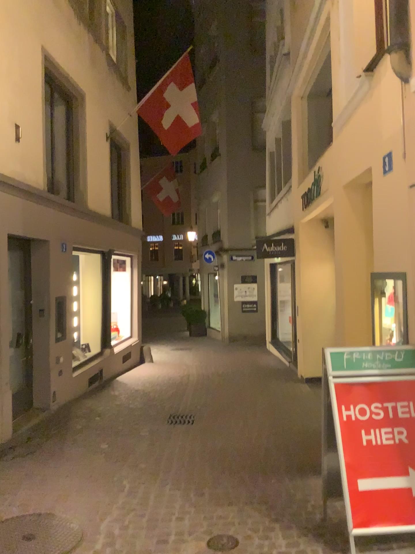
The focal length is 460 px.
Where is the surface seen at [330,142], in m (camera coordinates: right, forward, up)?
(1.33, 4.93, 1.37)

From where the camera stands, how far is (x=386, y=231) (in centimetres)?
375

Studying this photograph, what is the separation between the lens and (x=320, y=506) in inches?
126

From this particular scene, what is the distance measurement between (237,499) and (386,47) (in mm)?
3413

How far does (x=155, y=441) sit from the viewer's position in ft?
16.3

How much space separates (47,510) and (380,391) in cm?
246

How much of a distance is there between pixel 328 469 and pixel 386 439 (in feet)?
2.55

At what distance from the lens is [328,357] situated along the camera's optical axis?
303 centimetres

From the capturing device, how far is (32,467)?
4188 millimetres

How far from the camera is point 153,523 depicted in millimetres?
3064

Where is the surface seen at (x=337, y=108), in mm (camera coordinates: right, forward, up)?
(1295, 4566, 1612)

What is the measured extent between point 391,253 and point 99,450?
339 cm

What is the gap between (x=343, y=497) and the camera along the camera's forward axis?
2742mm

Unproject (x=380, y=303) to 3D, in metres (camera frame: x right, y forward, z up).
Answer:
(1.51, 4.01, -0.28)

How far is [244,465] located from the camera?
4191mm

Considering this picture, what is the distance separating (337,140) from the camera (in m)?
4.82
